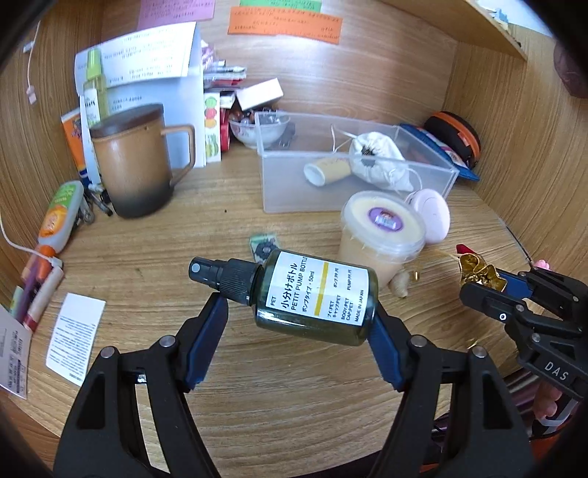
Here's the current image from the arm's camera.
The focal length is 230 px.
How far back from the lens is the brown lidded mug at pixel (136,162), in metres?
Around 0.175 m
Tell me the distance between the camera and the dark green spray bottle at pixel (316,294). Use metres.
Around 0.090 m
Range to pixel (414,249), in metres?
Around 0.139 m
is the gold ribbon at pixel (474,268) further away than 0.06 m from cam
Yes
